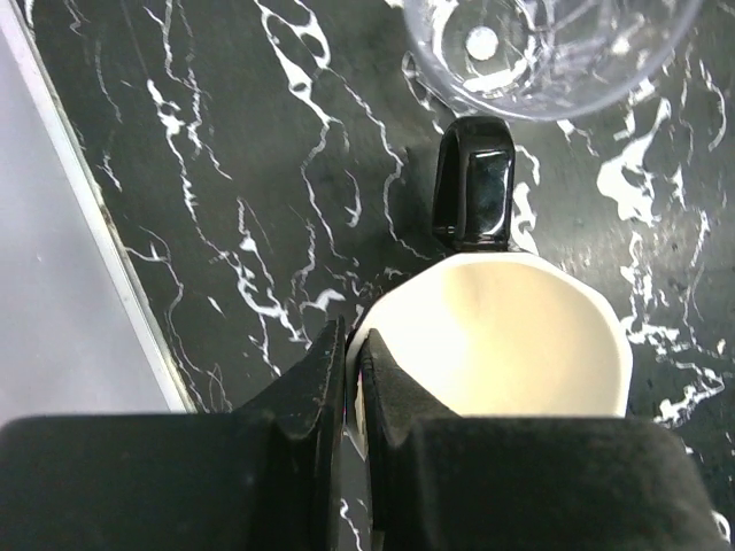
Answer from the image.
Check if the spot at (122, 123) is closer to camera than the spot at (457, 358). Return a boolean. -> false
Check if the spot at (109, 486) is closer to camera than the spot at (631, 169). Return a boolean. -> true
Check if the spot at (497, 54) is closer to camera than the spot at (629, 490). Return a boolean. -> false
How far does the spot at (311, 262) lie from the point of view of this shot (centimeters)? A rough figure will do. Say it as you would aloud. -> twenty-four centimetres
